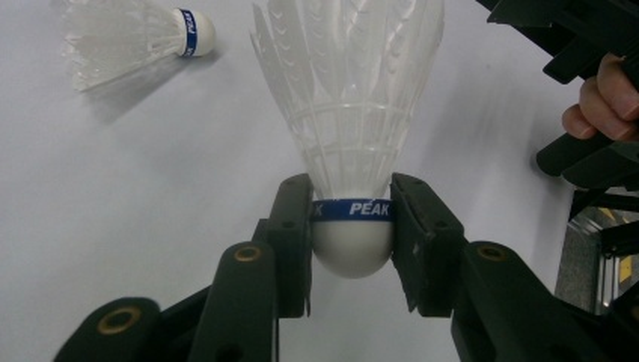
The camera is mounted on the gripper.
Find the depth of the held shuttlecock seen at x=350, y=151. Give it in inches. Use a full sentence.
The distance from the camera to the held shuttlecock seen at x=350, y=151 is 3.2 in.
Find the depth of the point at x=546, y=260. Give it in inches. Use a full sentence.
The distance from the camera to the point at x=546, y=260 is 9.0 in.
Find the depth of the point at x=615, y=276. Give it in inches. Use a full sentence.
The distance from the camera to the point at x=615, y=276 is 43.6 in.
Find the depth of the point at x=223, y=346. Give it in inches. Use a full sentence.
The distance from the camera to the point at x=223, y=346 is 1.9 in.
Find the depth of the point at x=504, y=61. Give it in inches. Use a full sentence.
The distance from the camera to the point at x=504, y=61 is 12.2 in.
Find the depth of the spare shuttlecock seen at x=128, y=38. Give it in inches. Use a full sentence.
The distance from the camera to the spare shuttlecock seen at x=128, y=38 is 6.6 in.
